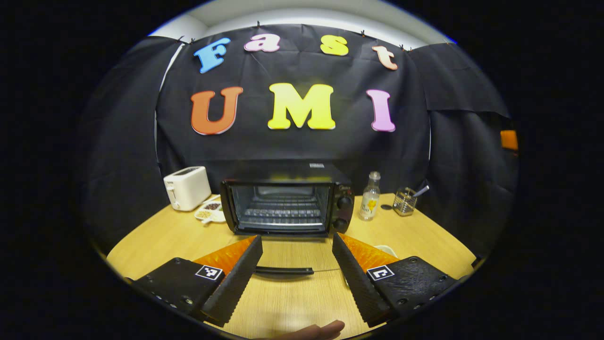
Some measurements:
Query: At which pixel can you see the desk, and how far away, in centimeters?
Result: 415,231, 35.6 centimetres
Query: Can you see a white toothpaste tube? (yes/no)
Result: no
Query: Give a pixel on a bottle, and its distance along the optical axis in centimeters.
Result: 370,197, 43.6 centimetres
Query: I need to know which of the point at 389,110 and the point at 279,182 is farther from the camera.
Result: Farther: the point at 389,110
